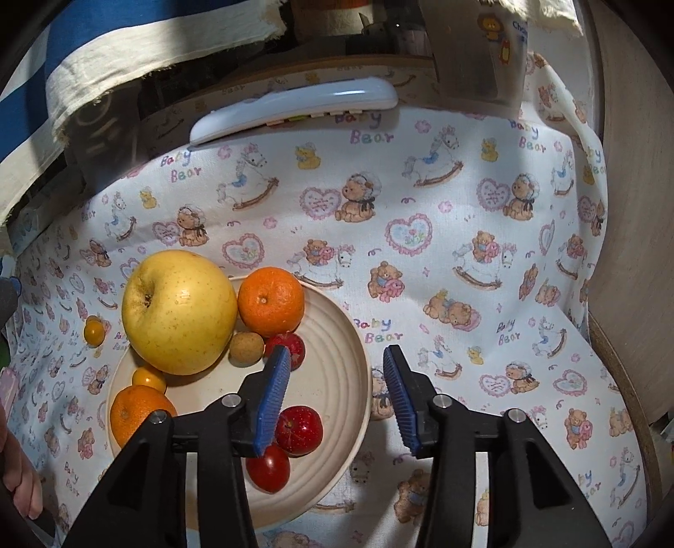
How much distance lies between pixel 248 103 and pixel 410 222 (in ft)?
0.465

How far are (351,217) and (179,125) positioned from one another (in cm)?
23.7

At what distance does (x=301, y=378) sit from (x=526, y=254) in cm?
19.4

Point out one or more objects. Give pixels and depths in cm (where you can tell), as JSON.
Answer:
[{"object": "small brown fruit", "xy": [244, 349], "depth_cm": 16.0}, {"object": "big yellow apple", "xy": [179, 312], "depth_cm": 12.3}, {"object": "cream plate", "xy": [337, 321], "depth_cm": 17.4}, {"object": "wooden wall", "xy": [632, 169]}, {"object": "white remote", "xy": [295, 108], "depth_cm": 12.2}, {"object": "bear-print cloth", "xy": [421, 190], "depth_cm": 17.0}]

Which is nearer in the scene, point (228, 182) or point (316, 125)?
point (316, 125)

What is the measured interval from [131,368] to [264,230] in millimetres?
159

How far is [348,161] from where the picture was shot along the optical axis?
0.155m

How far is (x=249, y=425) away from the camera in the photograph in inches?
2.61

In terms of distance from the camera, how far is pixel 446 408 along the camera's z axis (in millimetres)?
69

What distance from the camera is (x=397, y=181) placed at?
0.540ft

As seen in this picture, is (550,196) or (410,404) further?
(550,196)

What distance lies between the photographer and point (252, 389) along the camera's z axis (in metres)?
0.082

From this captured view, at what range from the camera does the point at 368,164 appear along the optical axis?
6.18 inches

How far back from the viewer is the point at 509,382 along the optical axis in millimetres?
160

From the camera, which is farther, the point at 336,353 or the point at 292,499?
the point at 336,353

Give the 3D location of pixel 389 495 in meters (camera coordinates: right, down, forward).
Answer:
(0.027, 0.109, 0.098)

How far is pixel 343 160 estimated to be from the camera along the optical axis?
0.155 metres

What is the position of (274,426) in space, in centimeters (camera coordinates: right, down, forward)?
(-2.2, 5.0, 8.0)
